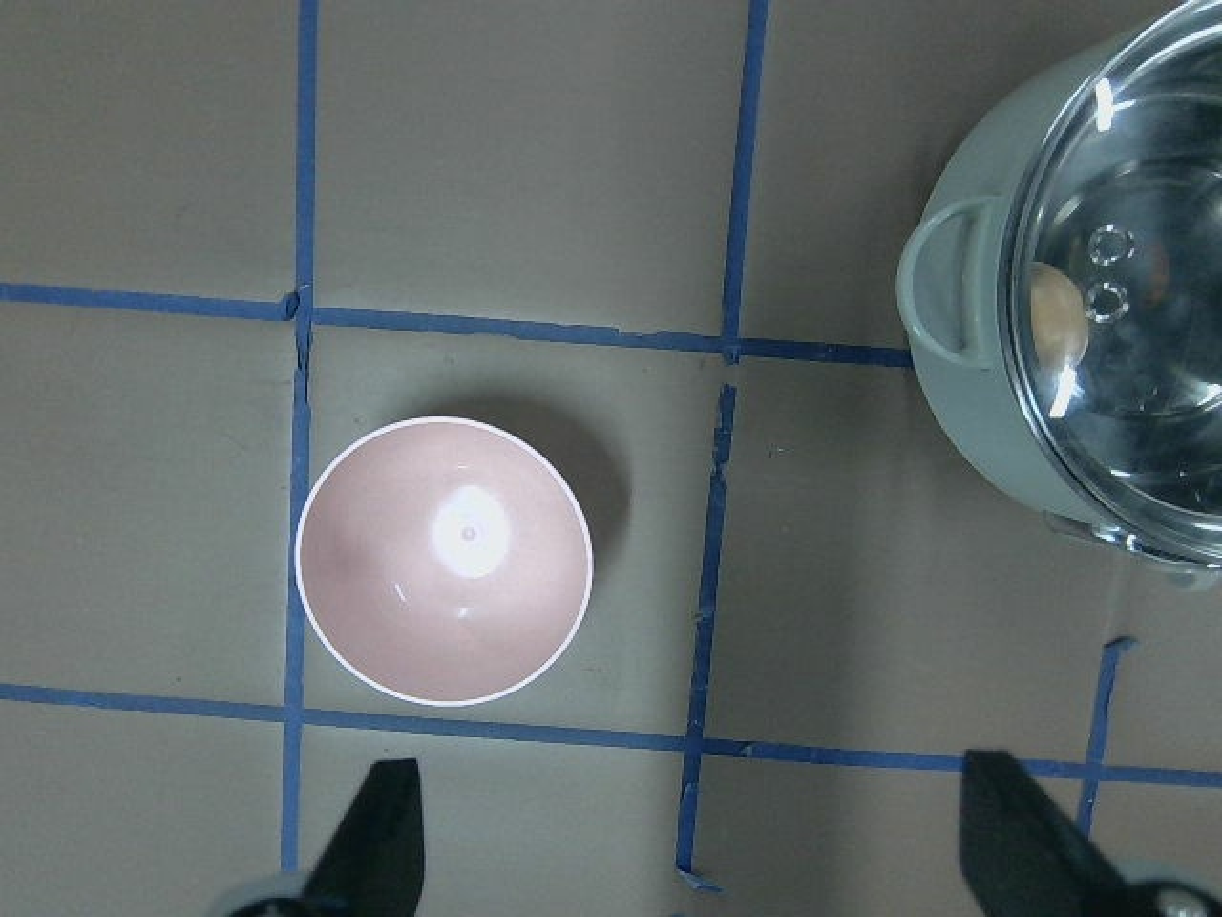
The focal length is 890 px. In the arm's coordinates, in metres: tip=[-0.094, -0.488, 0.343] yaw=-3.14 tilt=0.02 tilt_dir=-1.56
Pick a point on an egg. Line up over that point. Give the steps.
Egg: pixel (1054, 314)
Going straight down, the gripper lands at: (643, 503)
Gap right in the picture: about 0.193 m
Gap up in the picture: about 0.097 m
Picture right, in the arm's axes = (cos(yaw), sin(yaw)) = (cos(-3.14), sin(-3.14)) = (-1.000, -0.002)
Picture up, in the arm's axes = (-sin(yaw), cos(yaw)) = (0.002, -1.000)
Move = gap right * picture right + gap up * picture up = 0.193 * (-1.000, -0.002) + 0.097 * (0.002, -1.000) = (-0.193, -0.097) m
Goal = tip + move = (-0.094, -0.488) + (-0.193, -0.097) = (-0.287, -0.585) m
Length of the move = sqrt((-0.193)^2 + (-0.097)^2) = 0.216 m
Lined up to begin with (within 0.02 m)? 0.216 >= 0.02, so no
